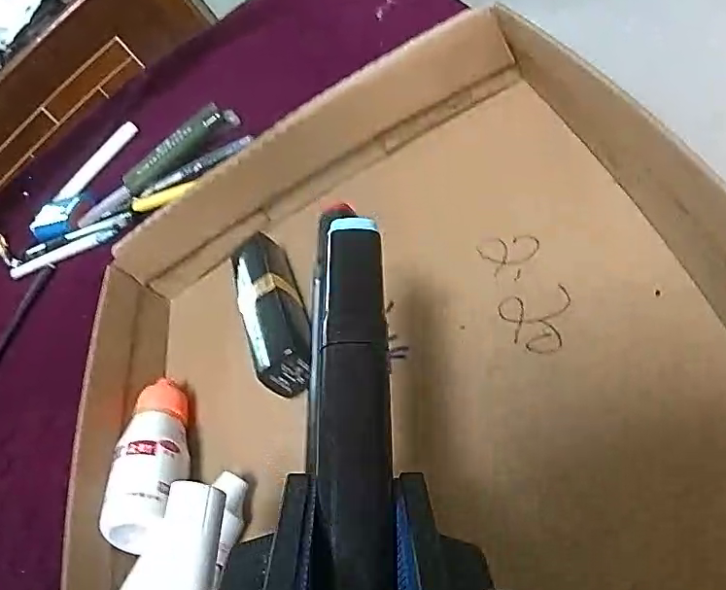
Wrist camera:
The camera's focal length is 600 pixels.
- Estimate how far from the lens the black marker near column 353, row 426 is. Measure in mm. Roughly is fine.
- 115 mm
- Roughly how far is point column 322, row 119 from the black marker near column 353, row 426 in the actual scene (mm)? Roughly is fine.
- 157 mm
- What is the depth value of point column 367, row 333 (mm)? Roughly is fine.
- 128 mm
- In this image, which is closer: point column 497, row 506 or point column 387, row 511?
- point column 387, row 511
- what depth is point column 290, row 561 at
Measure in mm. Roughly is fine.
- 88 mm
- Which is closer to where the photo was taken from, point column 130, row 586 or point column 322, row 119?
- point column 130, row 586
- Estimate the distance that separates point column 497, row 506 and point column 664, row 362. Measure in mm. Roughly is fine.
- 56 mm
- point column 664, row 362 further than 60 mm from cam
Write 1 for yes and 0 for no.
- 1
